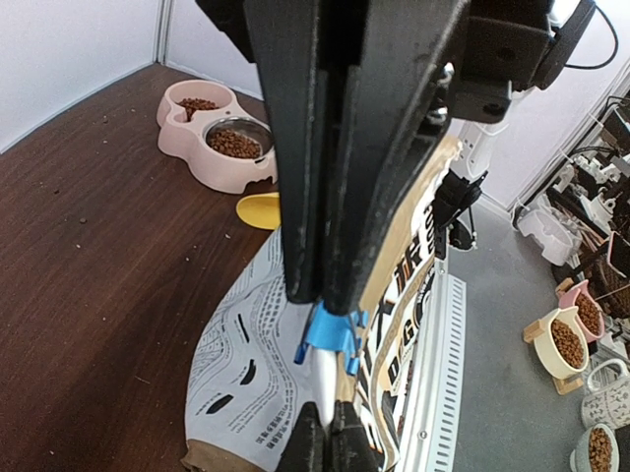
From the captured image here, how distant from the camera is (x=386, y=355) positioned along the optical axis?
0.710ft

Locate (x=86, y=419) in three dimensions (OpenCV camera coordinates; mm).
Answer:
(-234, 171, 238)

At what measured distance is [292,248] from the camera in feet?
0.237

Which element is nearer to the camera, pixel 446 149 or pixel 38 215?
pixel 446 149

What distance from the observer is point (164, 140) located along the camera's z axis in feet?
1.593

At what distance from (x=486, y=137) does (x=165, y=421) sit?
0.512 m

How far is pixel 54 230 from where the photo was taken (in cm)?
34.3

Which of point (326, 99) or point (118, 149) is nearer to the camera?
point (326, 99)

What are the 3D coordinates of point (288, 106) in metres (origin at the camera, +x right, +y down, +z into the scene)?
(-0.007, -0.029, 0.063)

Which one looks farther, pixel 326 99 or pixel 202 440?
pixel 202 440

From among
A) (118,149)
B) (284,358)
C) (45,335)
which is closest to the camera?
(284,358)

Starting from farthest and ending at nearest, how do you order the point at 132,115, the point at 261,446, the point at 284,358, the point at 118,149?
1. the point at 132,115
2. the point at 118,149
3. the point at 284,358
4. the point at 261,446

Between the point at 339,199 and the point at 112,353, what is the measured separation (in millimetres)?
343

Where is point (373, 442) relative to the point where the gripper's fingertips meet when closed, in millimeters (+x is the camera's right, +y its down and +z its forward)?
(23, 42, 48)

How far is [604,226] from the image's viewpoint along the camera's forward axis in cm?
96.6

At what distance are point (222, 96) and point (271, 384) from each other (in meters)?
0.593

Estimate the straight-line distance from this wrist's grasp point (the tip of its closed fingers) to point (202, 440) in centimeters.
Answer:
6.6

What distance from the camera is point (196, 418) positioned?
0.461 ft

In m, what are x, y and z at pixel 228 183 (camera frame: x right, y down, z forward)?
(-0.141, -0.094, 0.475)

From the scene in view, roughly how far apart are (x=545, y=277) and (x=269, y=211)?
624 mm

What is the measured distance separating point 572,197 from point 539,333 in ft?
2.893

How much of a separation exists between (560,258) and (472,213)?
0.835 feet

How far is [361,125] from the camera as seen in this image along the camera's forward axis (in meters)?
0.060

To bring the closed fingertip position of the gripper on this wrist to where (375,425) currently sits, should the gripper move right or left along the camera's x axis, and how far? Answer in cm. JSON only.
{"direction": "right", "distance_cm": 2.7}

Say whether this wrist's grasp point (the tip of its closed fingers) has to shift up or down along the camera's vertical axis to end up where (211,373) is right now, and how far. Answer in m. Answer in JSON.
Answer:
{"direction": "down", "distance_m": 0.025}

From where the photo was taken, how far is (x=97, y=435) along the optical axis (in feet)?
0.770

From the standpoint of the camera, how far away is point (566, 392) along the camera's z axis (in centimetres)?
43.0
